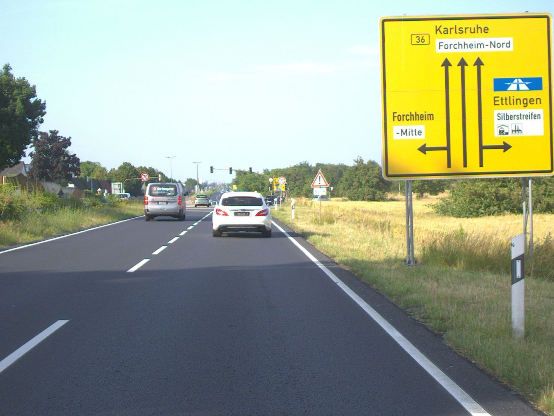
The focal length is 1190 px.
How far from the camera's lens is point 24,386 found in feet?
29.7

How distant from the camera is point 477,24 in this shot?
78.0ft

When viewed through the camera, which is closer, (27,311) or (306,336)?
(306,336)

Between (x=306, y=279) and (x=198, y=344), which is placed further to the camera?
(x=306, y=279)

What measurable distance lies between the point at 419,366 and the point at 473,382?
870 mm

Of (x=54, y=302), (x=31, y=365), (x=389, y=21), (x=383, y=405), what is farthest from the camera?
(x=389, y=21)

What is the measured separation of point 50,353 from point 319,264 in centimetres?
1297

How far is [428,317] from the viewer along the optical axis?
1411cm

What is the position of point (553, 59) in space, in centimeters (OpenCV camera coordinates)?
(553, -296, 2387)

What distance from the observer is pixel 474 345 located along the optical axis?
36.1ft

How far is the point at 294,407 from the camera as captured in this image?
322 inches

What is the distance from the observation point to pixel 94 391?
8834mm

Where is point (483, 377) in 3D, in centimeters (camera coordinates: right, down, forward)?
(167, 136, 965)

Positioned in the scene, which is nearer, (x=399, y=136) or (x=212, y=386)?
(x=212, y=386)

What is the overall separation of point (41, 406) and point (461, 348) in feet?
15.7

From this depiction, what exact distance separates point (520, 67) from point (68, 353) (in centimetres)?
1518

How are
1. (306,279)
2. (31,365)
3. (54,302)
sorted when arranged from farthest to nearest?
(306,279) > (54,302) > (31,365)

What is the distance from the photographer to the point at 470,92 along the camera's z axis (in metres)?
23.8

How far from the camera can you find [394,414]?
26.3 feet

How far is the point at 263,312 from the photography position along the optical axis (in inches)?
568

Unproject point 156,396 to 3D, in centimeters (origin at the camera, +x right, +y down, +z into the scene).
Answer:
(-88, 137, 868)

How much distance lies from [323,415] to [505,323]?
17.0 ft

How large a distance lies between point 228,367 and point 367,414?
2.32 metres
